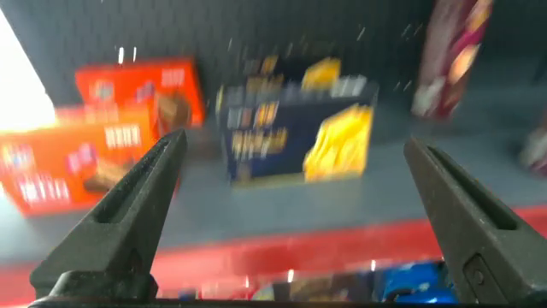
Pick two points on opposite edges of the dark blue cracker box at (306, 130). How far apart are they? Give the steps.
Actual size ~ 15.9 cm
Edge pixels: (221, 138), (370, 125)
Size in pixels = sqrt((370 - 221)**2 + (138 - 125)**2) = 150 px
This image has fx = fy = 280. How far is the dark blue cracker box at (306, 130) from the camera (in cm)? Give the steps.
Distance from the camera = focal length * actual size / size in pixels = 280 * 15.9 / 150 = 29.7 cm
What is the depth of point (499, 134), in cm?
40.4
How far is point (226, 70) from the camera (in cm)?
48.3
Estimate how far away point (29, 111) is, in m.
0.471
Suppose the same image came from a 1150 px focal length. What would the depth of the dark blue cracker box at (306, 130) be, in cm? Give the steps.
Distance from the camera = focal length * actual size / size in pixels = 1150 * 15.9 / 150 = 121.9 cm
